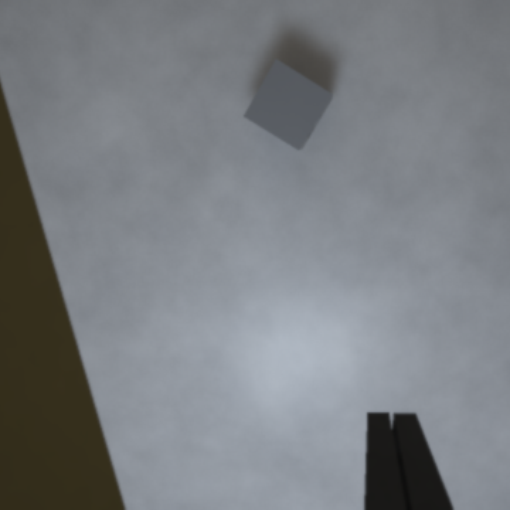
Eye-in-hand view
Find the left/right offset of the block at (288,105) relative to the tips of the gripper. Looks like 40 millimetres to the left.
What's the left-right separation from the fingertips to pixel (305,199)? I'd say 33 millimetres to the left.
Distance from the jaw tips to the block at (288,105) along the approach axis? Looks like 228 millimetres.
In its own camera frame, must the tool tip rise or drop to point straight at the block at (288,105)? The answer is up.
